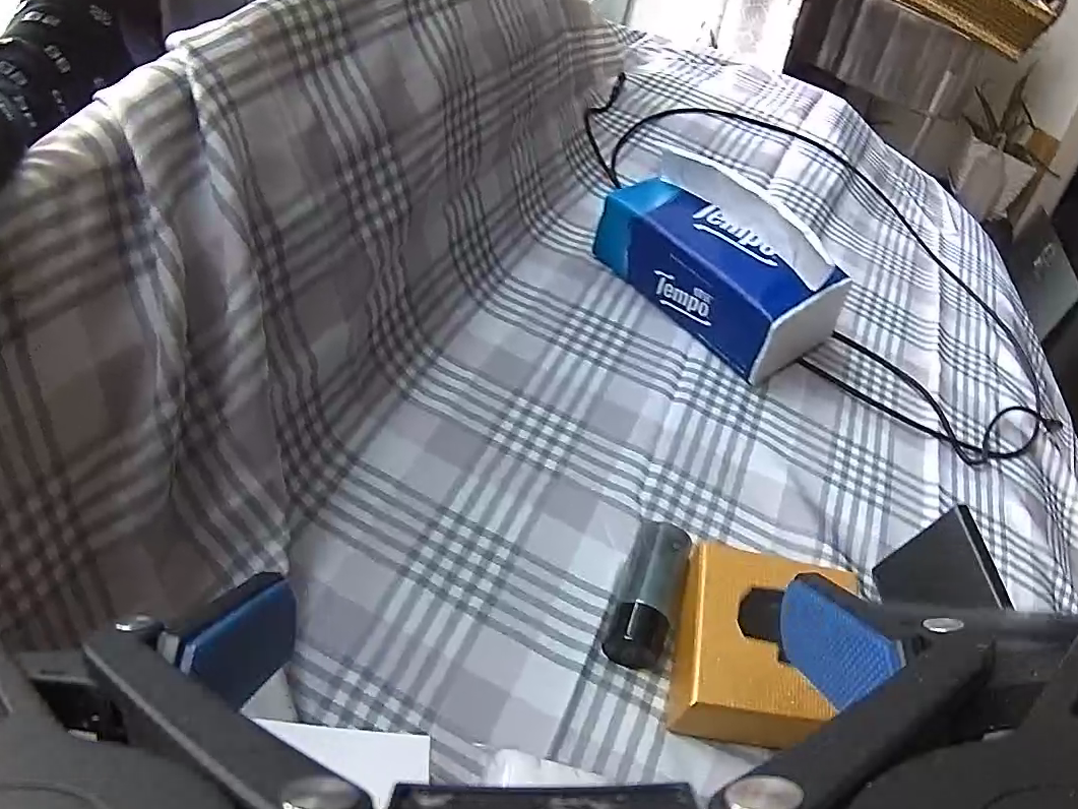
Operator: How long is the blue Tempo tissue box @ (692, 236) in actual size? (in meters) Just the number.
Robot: 0.175
